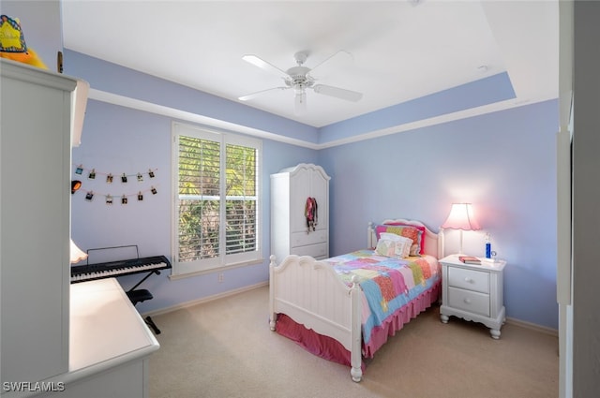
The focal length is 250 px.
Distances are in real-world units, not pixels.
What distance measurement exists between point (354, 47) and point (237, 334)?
3.00 meters

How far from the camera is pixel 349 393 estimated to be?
72.0 inches

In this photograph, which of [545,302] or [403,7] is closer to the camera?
[403,7]

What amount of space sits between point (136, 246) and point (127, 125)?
1.41 meters

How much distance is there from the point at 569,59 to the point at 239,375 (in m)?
2.49

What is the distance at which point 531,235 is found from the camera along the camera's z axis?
2783mm

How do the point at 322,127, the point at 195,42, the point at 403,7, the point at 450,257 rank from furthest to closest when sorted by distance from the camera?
the point at 322,127 → the point at 450,257 → the point at 195,42 → the point at 403,7

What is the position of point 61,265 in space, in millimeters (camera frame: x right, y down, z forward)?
(-721, 201, 770)

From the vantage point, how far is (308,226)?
424cm

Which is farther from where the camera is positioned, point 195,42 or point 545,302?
point 545,302

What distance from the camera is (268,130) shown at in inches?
153

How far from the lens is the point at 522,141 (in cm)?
283

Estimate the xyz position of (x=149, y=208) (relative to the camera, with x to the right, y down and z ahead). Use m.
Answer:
(-1.82, 0.11, 3.08)

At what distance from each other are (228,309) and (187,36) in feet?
9.80

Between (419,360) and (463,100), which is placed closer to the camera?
(419,360)

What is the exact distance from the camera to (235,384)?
1.92 metres

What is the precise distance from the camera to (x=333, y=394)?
1.82 metres

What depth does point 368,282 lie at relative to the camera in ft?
7.45

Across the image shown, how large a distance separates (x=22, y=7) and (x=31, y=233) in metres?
1.07

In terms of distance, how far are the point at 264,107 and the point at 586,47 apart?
3.53 meters

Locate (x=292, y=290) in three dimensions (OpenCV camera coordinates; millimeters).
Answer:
(-80, 927, 2568)

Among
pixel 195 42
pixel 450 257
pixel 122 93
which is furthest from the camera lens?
pixel 450 257

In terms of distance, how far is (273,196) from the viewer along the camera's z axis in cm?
424
